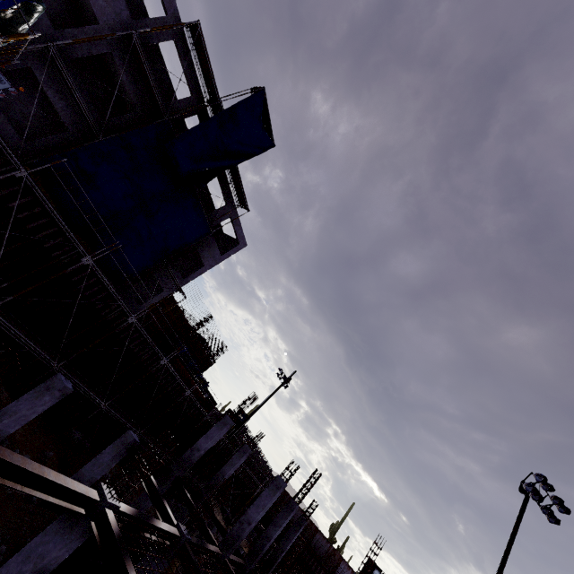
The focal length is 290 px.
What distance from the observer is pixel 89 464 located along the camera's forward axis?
12.8m

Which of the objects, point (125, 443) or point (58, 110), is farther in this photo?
point (58, 110)

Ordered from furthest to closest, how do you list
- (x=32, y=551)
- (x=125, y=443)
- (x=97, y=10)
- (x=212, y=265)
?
(x=212, y=265)
(x=97, y=10)
(x=125, y=443)
(x=32, y=551)

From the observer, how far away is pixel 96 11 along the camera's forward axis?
14.7m

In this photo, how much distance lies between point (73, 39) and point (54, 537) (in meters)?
20.7

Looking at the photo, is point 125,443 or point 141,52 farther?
point 141,52

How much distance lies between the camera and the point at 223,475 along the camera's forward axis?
20.7 metres

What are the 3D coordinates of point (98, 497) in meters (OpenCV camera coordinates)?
(-4.73, 5.26, 7.18)

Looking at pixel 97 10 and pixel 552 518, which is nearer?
pixel 97 10

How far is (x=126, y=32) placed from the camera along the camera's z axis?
47.8 feet

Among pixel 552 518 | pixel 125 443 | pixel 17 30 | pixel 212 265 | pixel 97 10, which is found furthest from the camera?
pixel 212 265

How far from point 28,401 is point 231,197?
1928 cm

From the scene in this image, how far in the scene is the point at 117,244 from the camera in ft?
59.6

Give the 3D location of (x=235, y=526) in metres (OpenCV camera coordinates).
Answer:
(-2.58, 12.01, 14.37)

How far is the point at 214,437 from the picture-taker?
17875 millimetres

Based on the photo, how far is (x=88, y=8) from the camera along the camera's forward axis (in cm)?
1587

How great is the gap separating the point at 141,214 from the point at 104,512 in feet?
52.4

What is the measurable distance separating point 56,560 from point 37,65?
19.9m

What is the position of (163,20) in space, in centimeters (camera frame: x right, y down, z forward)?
(-720, -1557, 1675)

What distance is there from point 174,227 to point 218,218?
481 centimetres

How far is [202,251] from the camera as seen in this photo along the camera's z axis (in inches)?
972

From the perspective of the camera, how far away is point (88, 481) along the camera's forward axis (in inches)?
493

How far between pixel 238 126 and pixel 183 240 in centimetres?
907
